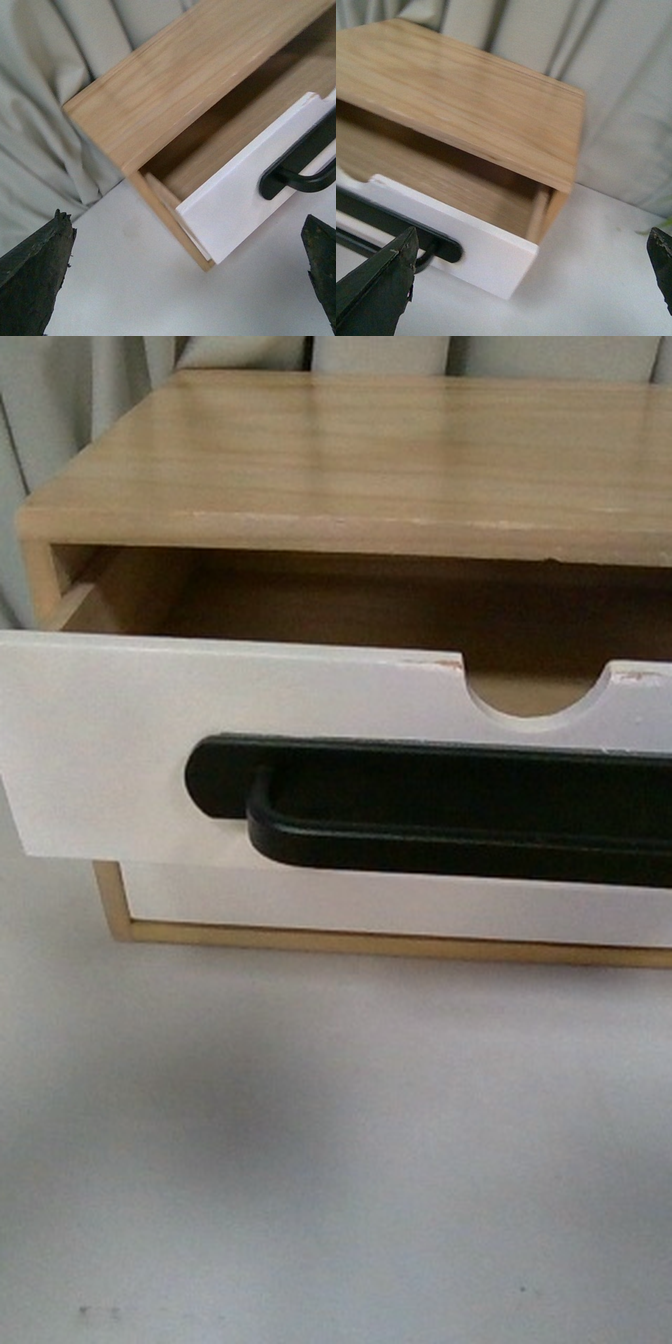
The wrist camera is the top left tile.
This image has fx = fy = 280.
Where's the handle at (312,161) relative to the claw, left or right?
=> Right, no doubt.
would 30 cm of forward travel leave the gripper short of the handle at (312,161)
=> No.
